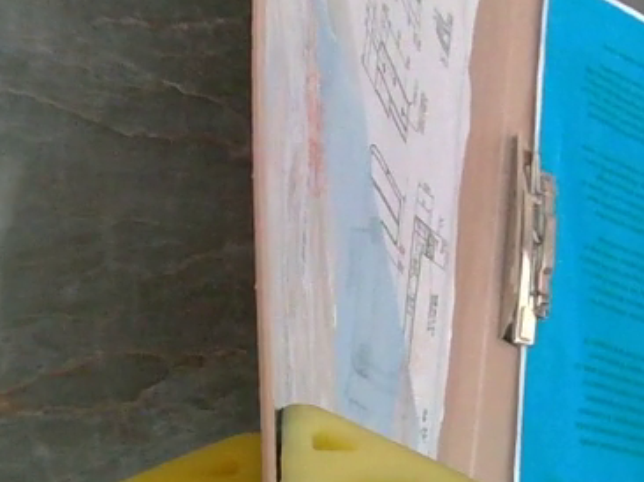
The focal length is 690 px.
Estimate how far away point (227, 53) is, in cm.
27.3
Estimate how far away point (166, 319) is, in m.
0.240
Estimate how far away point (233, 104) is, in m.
0.269
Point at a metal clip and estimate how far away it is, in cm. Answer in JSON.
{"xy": [530, 234], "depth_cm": 32.1}
